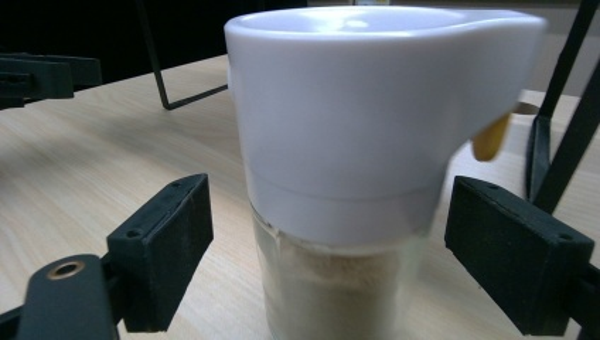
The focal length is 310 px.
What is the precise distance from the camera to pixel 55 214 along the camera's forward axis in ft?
0.633

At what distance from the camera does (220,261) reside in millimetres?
160

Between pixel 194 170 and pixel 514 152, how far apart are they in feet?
0.853

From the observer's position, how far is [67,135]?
29.0 centimetres

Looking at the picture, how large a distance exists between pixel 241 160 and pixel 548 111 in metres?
0.257

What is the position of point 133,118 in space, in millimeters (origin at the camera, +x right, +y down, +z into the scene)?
(-175, -55, 323)

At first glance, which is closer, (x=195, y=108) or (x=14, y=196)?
(x=14, y=196)

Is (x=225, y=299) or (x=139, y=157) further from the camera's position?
(x=139, y=157)

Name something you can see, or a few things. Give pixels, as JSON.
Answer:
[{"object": "jar", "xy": [354, 142]}]

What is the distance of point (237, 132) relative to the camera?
11.44 inches

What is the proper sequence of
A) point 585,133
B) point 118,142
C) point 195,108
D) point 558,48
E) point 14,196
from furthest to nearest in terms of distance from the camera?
point 558,48, point 195,108, point 118,142, point 14,196, point 585,133

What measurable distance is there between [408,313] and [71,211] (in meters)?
0.205

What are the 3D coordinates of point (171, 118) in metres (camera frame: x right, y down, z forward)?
(-0.134, -0.054, 0.322)

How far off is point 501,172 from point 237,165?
0.662ft

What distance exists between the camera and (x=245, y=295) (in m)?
0.143

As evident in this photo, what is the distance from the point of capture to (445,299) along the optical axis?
14.0 centimetres

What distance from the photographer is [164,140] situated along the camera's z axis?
0.278 metres

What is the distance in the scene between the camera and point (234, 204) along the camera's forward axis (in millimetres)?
199
